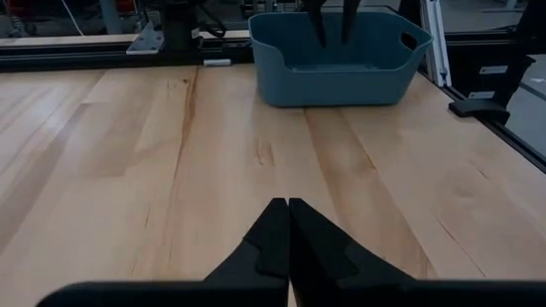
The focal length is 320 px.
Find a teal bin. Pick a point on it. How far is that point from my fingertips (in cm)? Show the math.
Where the fingertips would meet: pixel (285, 213), depth ≈ 11.0 cm
Teal bin: pixel (357, 74), depth ≈ 36.2 cm
Forward = object depth - fingertip depth = 36.2 - 11.0 = 25.2 cm
Right of the fingertips ≈ 10.5 cm
Down from the fingertips ≈ -11.2 cm
Total distance = √(forward² + right² + down²) = √(25.2² + 10.5² + (-11.2)²) = 29.5 cm
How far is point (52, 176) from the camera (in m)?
0.292
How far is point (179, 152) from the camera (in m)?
0.320
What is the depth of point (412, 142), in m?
0.330
